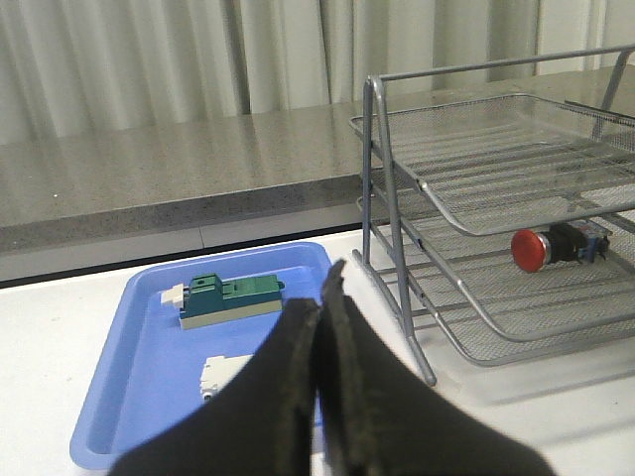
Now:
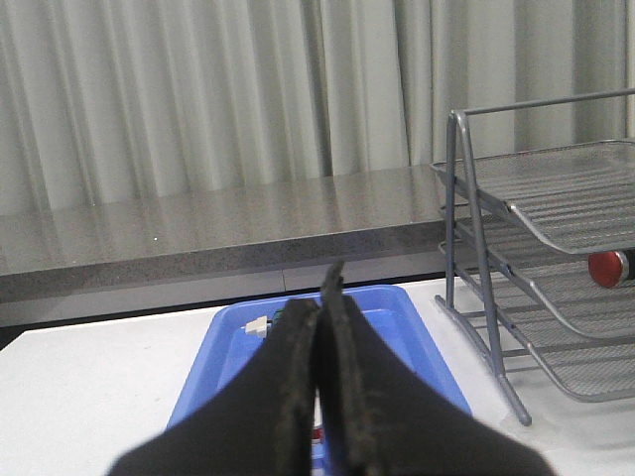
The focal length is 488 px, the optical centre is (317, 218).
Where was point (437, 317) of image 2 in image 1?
[354, 273]
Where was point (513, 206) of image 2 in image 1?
[424, 185]
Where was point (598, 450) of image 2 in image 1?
[493, 406]
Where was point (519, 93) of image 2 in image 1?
[439, 28]
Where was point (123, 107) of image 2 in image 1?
[5, 34]
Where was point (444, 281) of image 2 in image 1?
[360, 234]
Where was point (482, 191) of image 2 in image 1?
[397, 164]
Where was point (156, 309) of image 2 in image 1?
[63, 273]
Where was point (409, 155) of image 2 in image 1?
[329, 91]
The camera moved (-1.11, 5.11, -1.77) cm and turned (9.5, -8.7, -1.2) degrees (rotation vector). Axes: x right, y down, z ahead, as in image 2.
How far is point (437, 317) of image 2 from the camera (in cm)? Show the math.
Same point in image 1: (354, 273)
Lens distortion: small
Without the rotation = (354, 273) rotated by (-9.5, 8.7, 1.2) degrees = (431, 361)
Parallax in y = 361 - 317 = 44 px
Pixels from centre = 361 - 218 = 143 px
Depth = (focal length * move down - pixels from centre * move ahead) / parallax = (488 * 5.11 - 143 * (-1.77)) / 44 = (2493.68 - (-253.11)) / 44 = 2746.79 / 44 = 62.4 cm
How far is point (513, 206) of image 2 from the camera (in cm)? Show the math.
Same point in image 1: (424, 185)
Lens distortion: small
Without the rotation = (424, 185) rotated by (-9.5, 8.7, 1.2) degrees = (505, 270)
Parallax in y = 270 - 206 = 64 px
Pixels from centre = 270 - 218 = 52 px
Depth = (focal length * move down - pixels from centre * move ahead) / parallax = (488 * 5.11 - 52 * (-1.77)) / 64 = (2493.68 - (-92.04)) / 64 = 2585.72 / 64 = 40.4 cm
